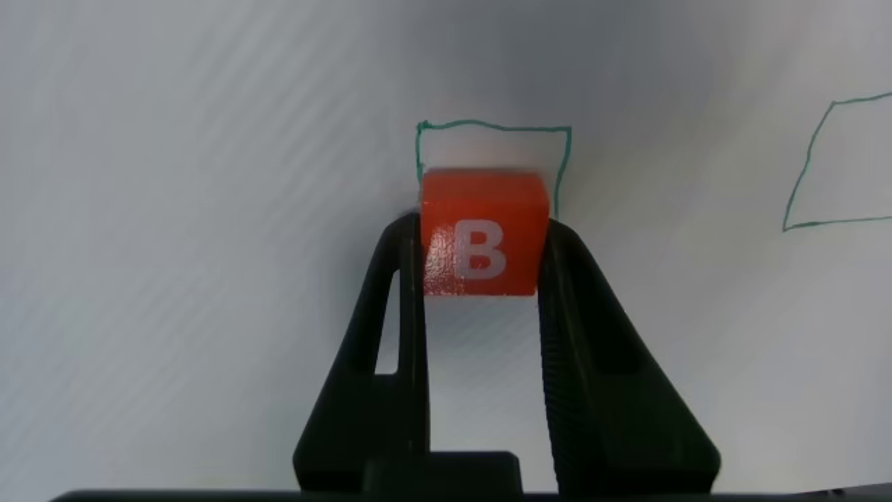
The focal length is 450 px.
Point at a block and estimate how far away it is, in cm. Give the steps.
Position in the image: (484, 207)
Endpoints: (421, 232), (545, 232)
Size in pixels = 545 - 421 = 124 px
Real size ~ 3.0 cm
Depth = focal length * real size / size in pixels = 450 * 3.0 / 124 = 10.9 cm
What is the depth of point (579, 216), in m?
0.129
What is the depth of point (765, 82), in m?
0.113
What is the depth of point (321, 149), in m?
0.112
